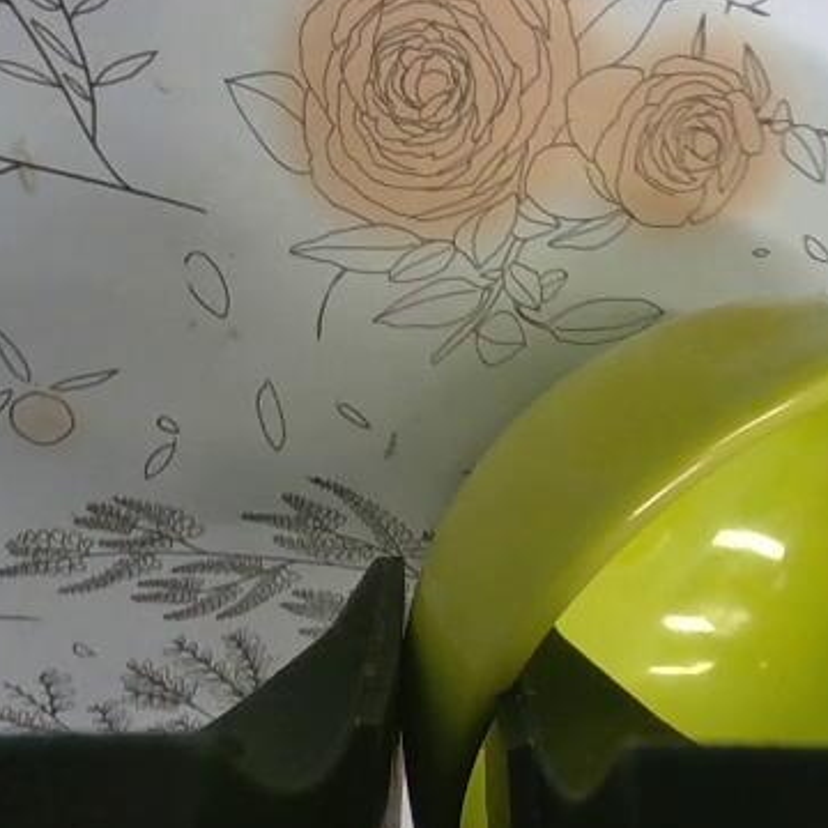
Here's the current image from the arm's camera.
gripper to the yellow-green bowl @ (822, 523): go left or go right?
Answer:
right
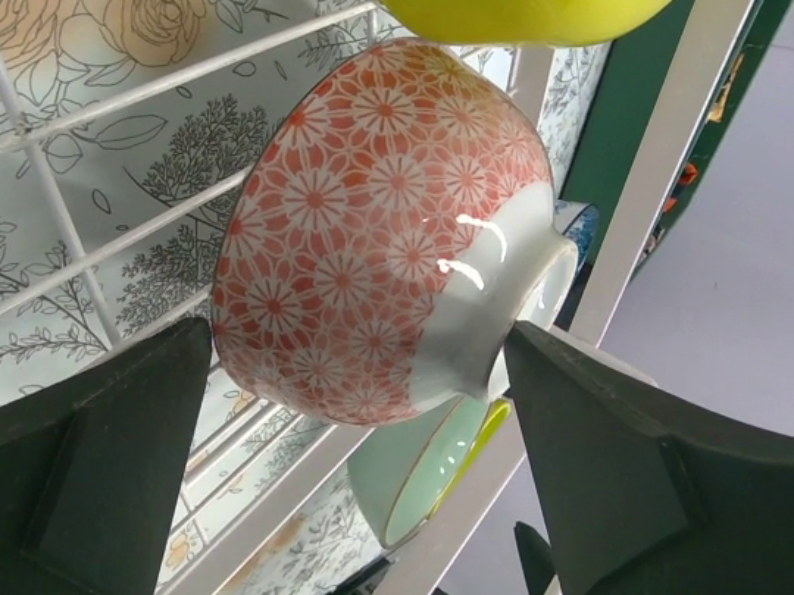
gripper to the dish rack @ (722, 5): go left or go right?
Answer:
right
